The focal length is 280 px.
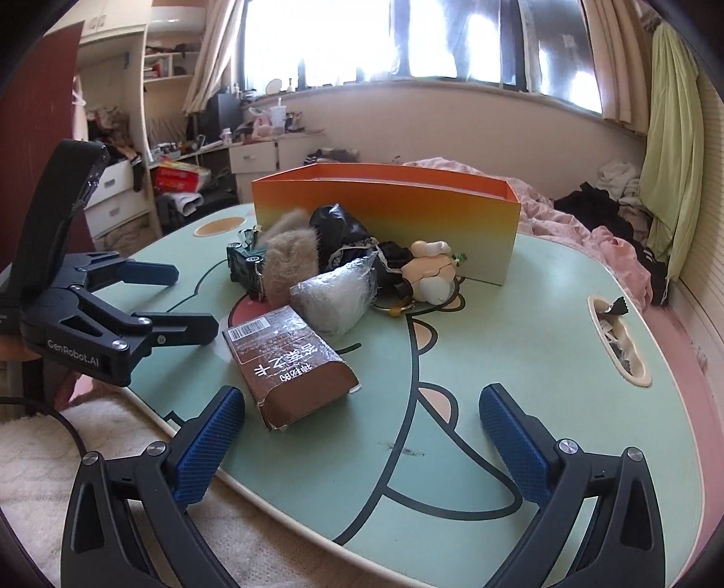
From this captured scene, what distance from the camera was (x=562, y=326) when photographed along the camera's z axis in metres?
0.165

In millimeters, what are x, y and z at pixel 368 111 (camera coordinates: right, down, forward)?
(32, -1207, 1393)

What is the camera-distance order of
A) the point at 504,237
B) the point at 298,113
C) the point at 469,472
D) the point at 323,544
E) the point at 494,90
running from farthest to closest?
the point at 298,113 → the point at 494,90 → the point at 504,237 → the point at 469,472 → the point at 323,544

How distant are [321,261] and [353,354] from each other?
77 millimetres

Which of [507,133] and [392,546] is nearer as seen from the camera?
[392,546]

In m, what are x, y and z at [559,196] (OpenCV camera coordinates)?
(1.067, -0.619, 1.161)

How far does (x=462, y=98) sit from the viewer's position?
1.142 m

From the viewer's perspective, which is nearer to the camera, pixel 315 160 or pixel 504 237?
pixel 504 237

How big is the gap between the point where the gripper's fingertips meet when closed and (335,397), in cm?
2.6

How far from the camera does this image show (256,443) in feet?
0.340

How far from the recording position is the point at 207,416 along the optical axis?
0.082m

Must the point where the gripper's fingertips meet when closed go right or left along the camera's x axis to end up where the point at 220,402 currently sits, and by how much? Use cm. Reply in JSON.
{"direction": "left", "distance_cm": 5.5}

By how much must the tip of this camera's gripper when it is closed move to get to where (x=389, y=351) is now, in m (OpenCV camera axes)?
(0.013, -0.014, 0.022)

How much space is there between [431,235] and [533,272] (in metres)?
0.114

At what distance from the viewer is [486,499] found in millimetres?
81

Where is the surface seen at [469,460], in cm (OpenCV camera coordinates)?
(4.3, 6.1, 9.6)

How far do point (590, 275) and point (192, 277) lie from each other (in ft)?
1.334

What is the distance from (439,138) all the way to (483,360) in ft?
5.178

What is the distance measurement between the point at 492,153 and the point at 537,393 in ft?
5.095

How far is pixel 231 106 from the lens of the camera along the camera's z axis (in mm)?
1521

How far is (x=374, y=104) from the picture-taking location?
1.357 m

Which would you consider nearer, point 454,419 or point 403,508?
point 403,508

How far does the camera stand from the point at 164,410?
4.37 inches

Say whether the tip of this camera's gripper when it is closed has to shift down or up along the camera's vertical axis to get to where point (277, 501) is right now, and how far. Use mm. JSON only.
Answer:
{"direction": "down", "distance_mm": 34}

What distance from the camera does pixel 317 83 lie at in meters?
1.453

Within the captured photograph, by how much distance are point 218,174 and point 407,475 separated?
204.7 cm

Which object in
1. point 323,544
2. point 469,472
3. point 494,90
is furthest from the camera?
point 494,90
